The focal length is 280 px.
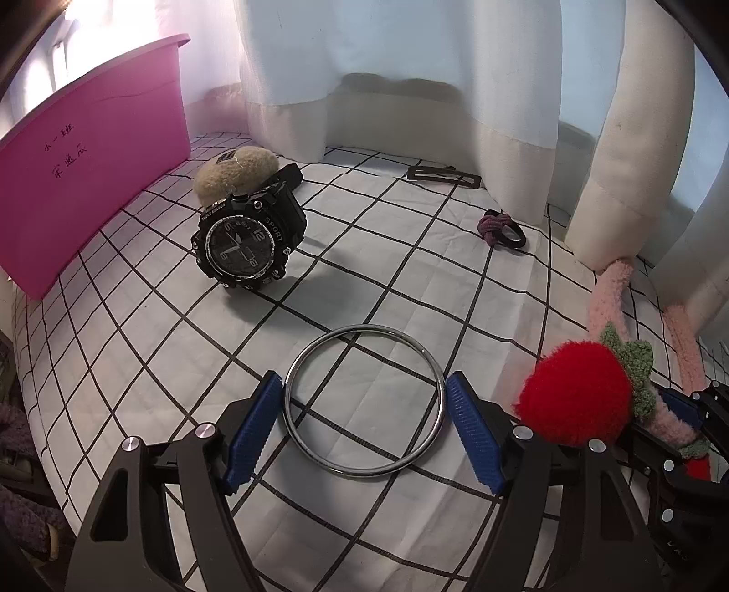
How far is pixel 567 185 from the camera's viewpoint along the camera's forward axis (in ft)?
0.666

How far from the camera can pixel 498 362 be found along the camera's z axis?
0.128 meters

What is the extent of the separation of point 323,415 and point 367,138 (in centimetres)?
27.8

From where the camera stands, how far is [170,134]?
244 millimetres

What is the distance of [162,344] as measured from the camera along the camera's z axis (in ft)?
0.433

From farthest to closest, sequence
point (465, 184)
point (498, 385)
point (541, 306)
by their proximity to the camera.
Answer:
point (465, 184) > point (541, 306) > point (498, 385)

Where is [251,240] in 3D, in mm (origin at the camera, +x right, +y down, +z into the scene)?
(-58, -33, 133)

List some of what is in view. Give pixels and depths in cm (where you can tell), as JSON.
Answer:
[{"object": "white cloth", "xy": [136, 364], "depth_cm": 12.3}, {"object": "purple fuzzy textile", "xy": [17, 423]}]

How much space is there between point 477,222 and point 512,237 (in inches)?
1.25

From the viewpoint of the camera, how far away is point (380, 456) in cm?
10.4

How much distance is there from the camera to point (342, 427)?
0.111 m

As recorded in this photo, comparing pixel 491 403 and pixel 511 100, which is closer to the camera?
pixel 491 403

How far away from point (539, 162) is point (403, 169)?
13.1 cm

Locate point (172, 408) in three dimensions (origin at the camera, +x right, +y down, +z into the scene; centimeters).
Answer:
(-9.8, 5.3, 11.0)

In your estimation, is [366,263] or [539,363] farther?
[366,263]

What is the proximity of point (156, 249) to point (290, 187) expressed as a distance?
128 mm

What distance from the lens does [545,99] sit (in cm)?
11.8

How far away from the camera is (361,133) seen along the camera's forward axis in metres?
0.267
